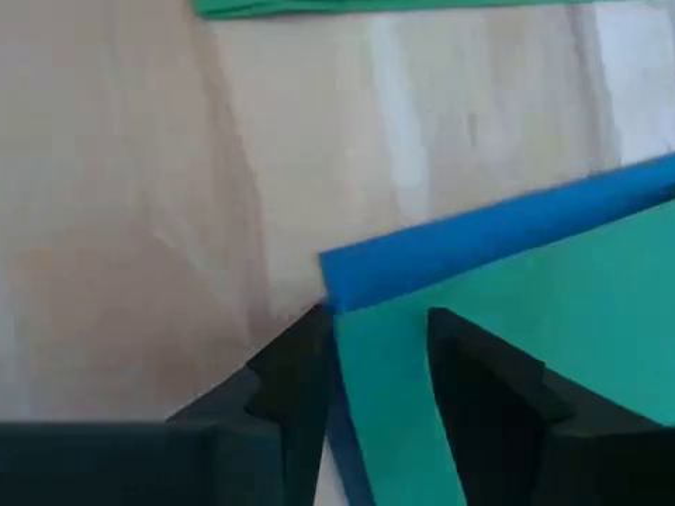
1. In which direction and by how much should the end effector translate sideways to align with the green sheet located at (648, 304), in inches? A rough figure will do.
right: 4 inches
